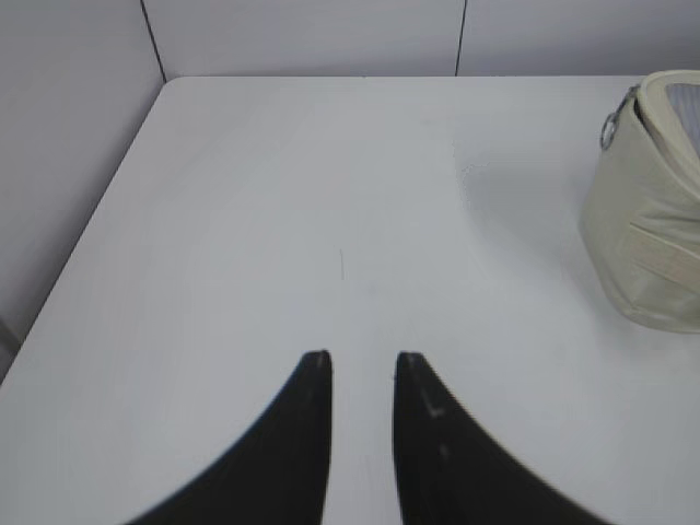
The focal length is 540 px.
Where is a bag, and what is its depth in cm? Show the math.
Pixel: (644, 219)
Opposite edges: (639, 83), (639, 324)
Size in the image = 324 − 83 = 241 px
True size ≈ 18.0 cm
Depth = focal length × true size / size in the image = 540 × 18.0 / 241 = 40.3 cm
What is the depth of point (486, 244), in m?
0.48
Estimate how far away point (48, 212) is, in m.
0.48
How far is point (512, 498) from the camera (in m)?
0.07
